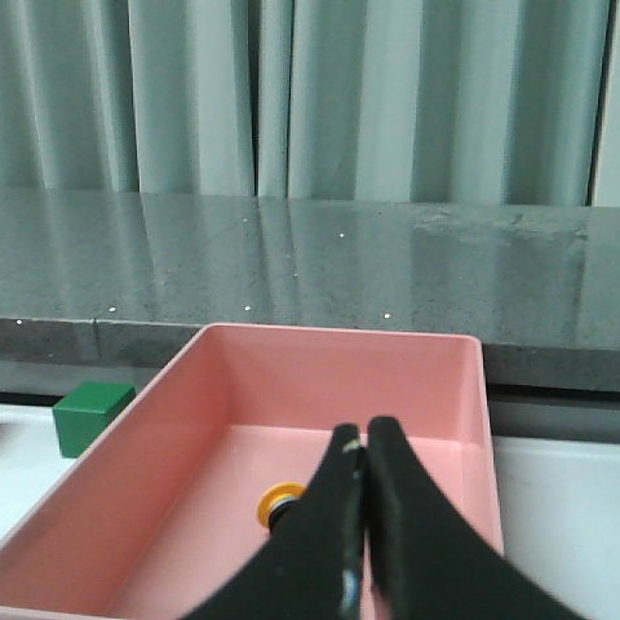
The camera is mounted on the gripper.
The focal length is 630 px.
fingertip-to-pink bin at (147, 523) distance (centimeters): 38
